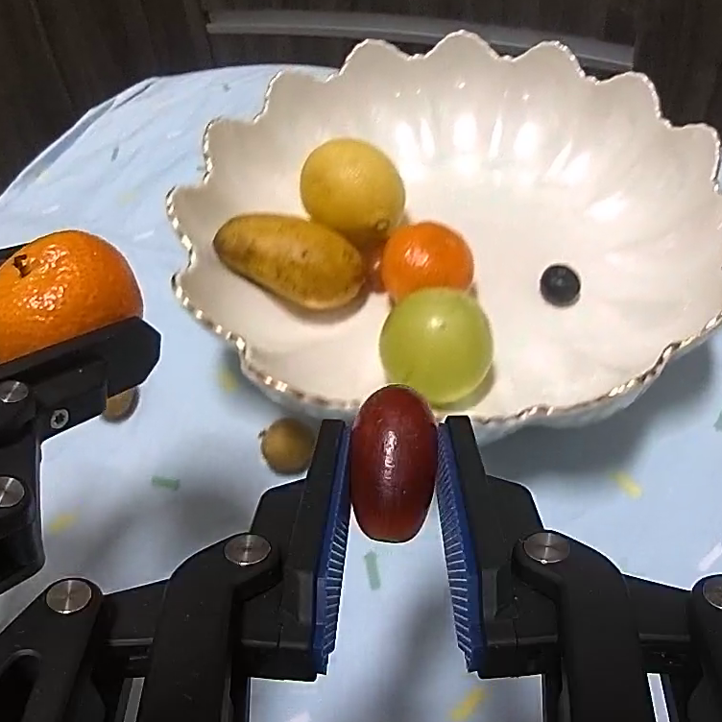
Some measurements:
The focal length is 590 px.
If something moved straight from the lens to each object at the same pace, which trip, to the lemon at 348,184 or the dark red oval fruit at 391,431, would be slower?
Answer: the lemon
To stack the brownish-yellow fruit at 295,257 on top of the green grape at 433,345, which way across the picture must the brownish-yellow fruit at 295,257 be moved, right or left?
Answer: right
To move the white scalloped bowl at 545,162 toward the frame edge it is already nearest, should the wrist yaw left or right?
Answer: left
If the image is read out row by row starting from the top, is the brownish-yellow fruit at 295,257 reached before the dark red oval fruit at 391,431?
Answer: yes
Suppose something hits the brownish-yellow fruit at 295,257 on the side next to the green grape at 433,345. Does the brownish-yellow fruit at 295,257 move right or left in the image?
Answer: left
